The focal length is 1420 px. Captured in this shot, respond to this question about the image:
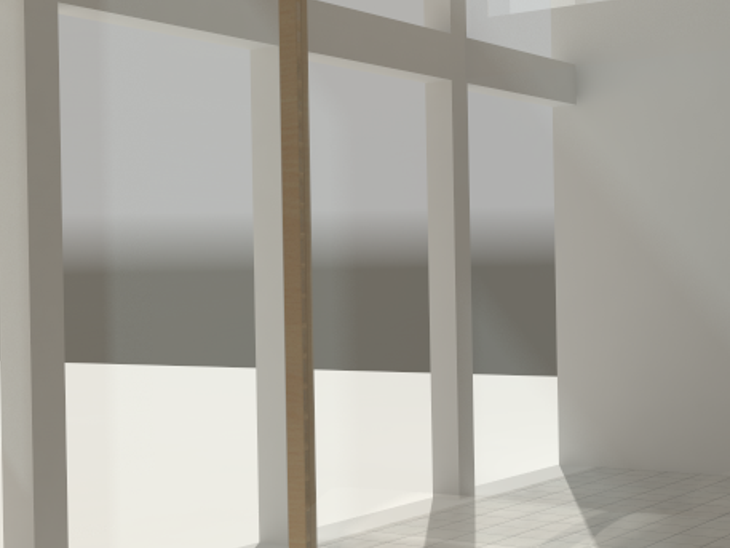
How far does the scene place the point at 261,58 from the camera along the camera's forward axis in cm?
329

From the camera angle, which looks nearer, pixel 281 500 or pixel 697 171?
pixel 697 171

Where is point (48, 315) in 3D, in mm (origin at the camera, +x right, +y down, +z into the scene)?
(-829, 109, 3700)

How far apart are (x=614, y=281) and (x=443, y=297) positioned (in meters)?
0.39

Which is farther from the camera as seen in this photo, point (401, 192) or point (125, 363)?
point (125, 363)

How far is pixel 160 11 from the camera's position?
3467 millimetres

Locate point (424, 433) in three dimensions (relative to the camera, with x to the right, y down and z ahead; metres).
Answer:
(0.13, 0.34, 3.01)

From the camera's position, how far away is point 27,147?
3739mm

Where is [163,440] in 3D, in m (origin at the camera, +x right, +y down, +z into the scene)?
(-0.49, 0.41, 3.47)

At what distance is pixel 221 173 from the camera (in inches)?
132

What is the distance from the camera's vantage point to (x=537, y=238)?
9.37 feet

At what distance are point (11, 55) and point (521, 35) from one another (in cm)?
155

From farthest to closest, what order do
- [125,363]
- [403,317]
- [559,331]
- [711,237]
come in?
[125,363]
[403,317]
[559,331]
[711,237]

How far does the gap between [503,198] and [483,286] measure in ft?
0.61

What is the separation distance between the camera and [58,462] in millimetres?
3685

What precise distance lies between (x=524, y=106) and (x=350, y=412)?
78 centimetres

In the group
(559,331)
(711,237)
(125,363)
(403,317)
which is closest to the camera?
(711,237)

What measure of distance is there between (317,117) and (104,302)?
2.66ft

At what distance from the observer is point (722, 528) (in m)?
2.64

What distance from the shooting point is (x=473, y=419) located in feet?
9.66

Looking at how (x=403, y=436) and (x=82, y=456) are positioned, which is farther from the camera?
(x=82, y=456)

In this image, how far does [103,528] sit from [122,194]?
0.85m

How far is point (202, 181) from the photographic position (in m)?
3.39
